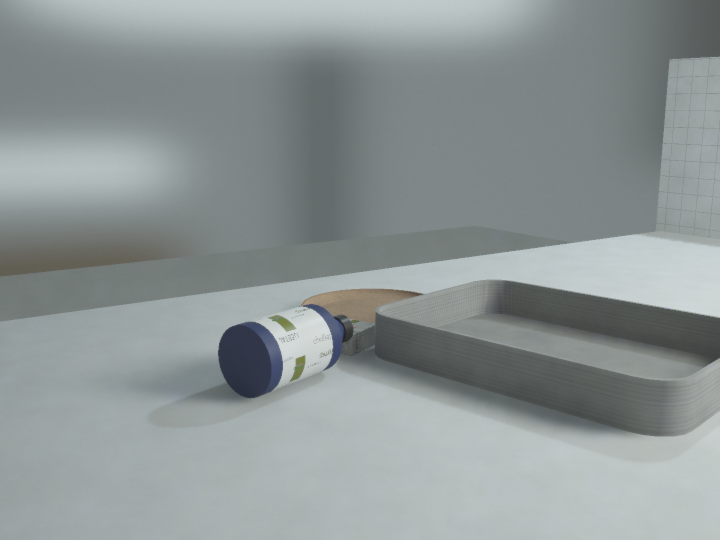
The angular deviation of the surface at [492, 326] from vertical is 90°.
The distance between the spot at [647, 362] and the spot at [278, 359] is 395 millimetres.
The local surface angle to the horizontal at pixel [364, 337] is 90°.
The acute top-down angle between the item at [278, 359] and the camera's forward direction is 37°.
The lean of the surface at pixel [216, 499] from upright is 90°.
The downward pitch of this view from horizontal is 11°.
